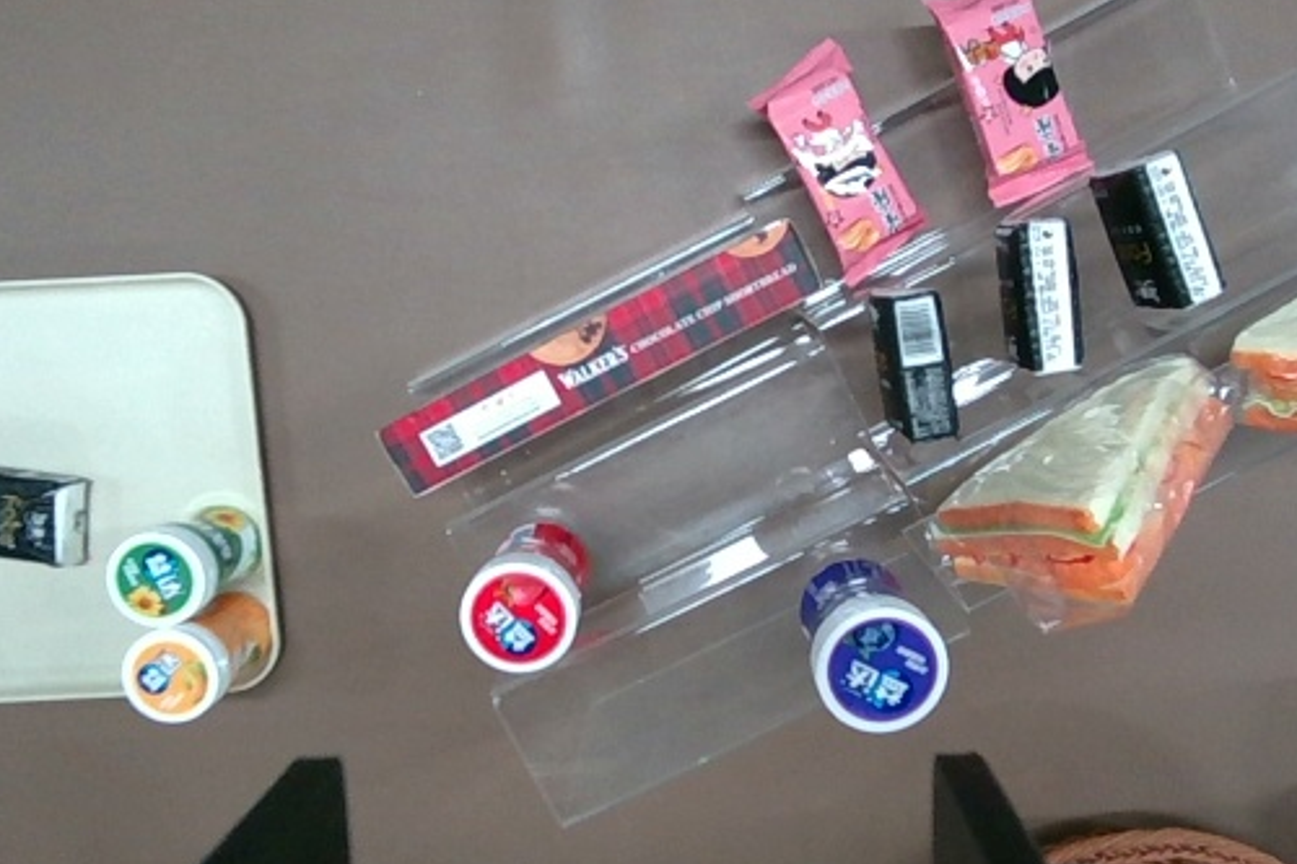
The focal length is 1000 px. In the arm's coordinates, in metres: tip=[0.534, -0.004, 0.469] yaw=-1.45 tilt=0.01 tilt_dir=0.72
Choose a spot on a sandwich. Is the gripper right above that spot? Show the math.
Sandwich: at (1072, 517)
Where the gripper would land: (704, 417)
Gap right in the image ≈ 0.144 m
Gap up in the image ≈ -0.014 m
Image right, in the arm's axes = (cos(yaw), sin(yaw)) = (cos(-1.45), sin(-1.45)) = (0.121, -0.993)
Image up, in the arm's axes = (-sin(yaw), cos(yaw)) = (0.993, 0.121)
Move = gap right × image right + gap up × image up = 0.144 × (0.121, -0.993) + (-0.014) × (0.993, 0.121) = (0.004, -0.145) m
New position = tip + move = (0.534, -0.004) + (0.004, -0.145) = (0.538, -0.149) m
Length of the move = √(0.004² + (-0.145)²) = 0.145 m
Lined up (within 0.02 m)? 0.145 ≥ 0.02, so no
